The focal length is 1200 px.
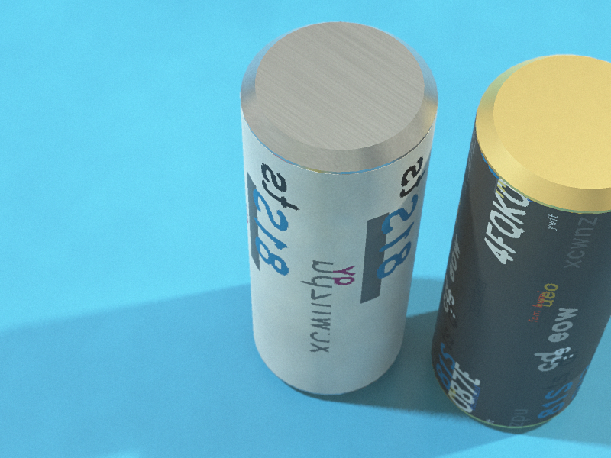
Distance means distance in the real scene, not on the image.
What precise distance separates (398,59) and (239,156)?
16.0cm

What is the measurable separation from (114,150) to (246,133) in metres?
0.165

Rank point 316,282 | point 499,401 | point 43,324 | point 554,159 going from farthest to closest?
1. point 43,324
2. point 499,401
3. point 316,282
4. point 554,159

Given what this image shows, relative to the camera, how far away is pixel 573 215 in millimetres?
303

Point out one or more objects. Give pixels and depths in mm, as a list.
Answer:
- can (334, 199): 317 mm

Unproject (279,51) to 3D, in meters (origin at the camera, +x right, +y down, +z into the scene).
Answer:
(-0.007, -0.048, 0.325)

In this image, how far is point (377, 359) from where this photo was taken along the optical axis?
40.1 cm

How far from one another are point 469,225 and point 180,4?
0.230 metres

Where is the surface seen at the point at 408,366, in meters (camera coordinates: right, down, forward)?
(0.036, 0.048, 0.422)

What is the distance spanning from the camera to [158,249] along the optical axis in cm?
44.9

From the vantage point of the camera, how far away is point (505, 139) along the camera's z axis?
12.15 inches

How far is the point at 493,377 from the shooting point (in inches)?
14.95

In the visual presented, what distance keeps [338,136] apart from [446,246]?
0.152m

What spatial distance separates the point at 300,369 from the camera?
1.311ft

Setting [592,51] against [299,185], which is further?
[592,51]

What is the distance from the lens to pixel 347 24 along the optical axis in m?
0.331

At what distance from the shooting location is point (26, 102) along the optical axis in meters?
0.489

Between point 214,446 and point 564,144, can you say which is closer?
point 564,144
